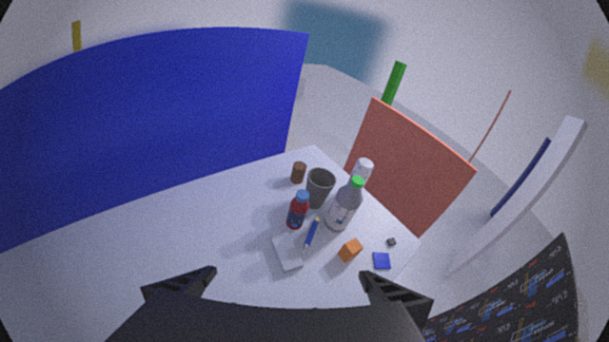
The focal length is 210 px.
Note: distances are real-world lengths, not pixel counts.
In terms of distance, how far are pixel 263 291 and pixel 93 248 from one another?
455mm

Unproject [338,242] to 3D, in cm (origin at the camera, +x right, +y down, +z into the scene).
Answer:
(8.8, 18.7, 52.1)

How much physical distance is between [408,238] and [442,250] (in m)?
1.39

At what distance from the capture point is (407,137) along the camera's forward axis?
0.83 metres

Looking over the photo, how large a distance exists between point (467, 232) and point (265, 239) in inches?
90.07

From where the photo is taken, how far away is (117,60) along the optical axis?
13.64 inches

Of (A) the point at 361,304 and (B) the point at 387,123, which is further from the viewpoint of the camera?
(B) the point at 387,123

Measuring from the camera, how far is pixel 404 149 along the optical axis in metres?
0.86

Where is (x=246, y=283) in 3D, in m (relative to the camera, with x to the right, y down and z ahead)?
(-0.123, 0.240, 0.393)

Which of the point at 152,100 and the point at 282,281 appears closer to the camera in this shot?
the point at 282,281

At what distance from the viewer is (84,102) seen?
331 millimetres

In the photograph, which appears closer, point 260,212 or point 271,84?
point 260,212

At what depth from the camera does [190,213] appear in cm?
48.7

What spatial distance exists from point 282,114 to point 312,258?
2.049ft

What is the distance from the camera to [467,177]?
65.4cm

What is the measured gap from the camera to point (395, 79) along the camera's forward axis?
159.0 cm

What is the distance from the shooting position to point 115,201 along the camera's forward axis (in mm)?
573
